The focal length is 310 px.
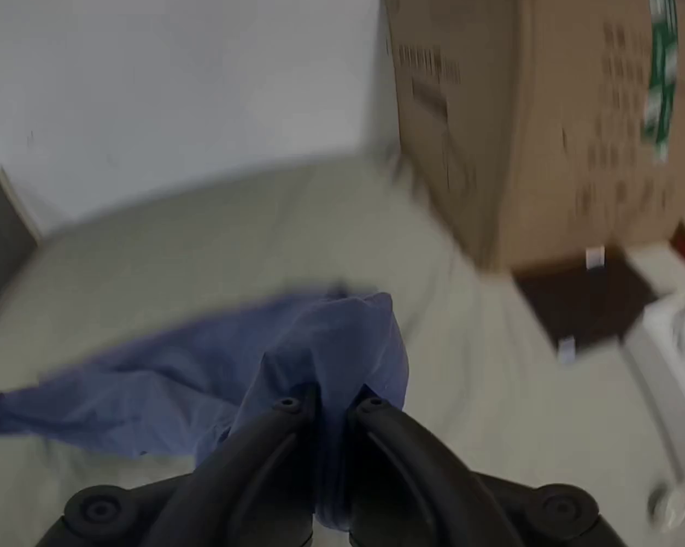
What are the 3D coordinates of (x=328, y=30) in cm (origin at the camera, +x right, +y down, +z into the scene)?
(-3.0, -63.6, 65.0)

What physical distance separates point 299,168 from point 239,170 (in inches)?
8.31

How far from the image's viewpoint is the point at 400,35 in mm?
607

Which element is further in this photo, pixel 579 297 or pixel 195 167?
pixel 195 167

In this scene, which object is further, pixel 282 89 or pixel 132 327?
pixel 282 89

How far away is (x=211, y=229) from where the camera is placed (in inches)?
24.66

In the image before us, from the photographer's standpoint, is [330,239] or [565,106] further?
[330,239]

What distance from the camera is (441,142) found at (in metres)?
0.544

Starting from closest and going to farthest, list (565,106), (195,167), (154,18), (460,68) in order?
(565,106) < (460,68) < (154,18) < (195,167)

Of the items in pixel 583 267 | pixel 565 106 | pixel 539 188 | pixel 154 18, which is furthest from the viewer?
pixel 154 18

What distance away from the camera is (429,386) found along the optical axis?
12.83 inches

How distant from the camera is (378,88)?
774mm

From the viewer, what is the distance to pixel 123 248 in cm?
63.9

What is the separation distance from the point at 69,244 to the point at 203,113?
0.609 meters

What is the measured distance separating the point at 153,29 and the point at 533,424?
3.717 ft

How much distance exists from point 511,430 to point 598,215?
345 mm

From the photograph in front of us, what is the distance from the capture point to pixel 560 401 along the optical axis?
279 mm

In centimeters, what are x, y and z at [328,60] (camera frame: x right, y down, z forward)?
(-3.1, -57.4, 71.0)

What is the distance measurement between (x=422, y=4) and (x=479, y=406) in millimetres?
644

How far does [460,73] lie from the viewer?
378 millimetres

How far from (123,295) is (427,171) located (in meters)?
0.705

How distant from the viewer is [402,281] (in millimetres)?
447

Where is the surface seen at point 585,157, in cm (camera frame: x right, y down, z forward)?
(31.7, -14.4, 30.3)
